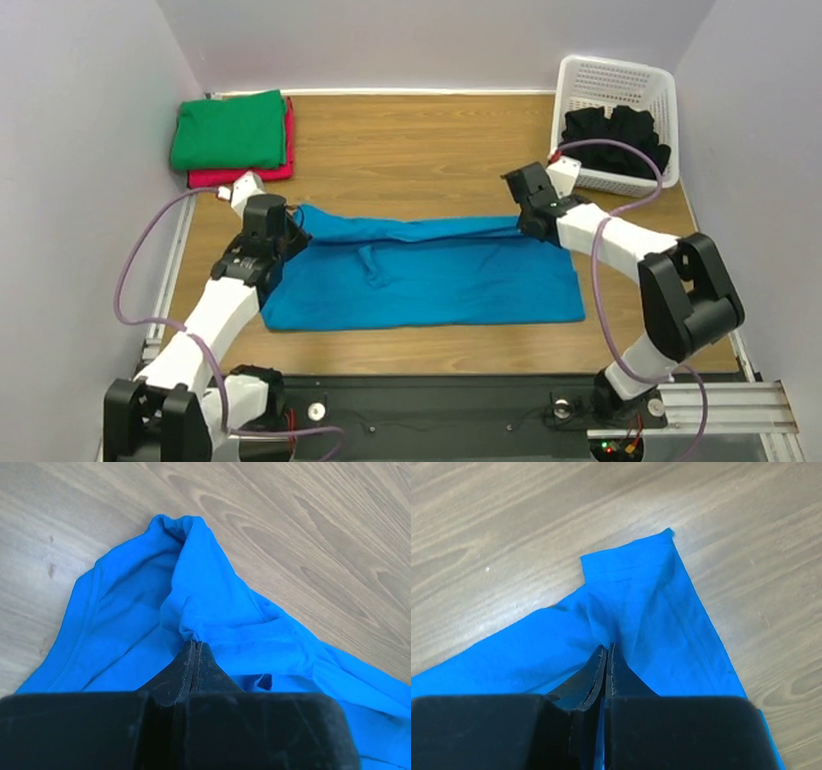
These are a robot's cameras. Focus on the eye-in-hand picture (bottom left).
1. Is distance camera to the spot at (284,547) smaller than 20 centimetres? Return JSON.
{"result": false}
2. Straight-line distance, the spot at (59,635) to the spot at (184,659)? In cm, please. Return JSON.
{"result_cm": 14.3}
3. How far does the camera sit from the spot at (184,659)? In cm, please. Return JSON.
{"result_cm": 11.2}
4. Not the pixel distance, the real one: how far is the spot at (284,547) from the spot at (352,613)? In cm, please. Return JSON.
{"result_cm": 15.2}
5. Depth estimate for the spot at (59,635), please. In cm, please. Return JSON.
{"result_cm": 20.3}
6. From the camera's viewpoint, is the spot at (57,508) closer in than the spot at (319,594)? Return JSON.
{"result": true}
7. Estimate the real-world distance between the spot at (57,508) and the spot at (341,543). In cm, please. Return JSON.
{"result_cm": 34.0}
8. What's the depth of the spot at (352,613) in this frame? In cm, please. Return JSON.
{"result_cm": 36.1}
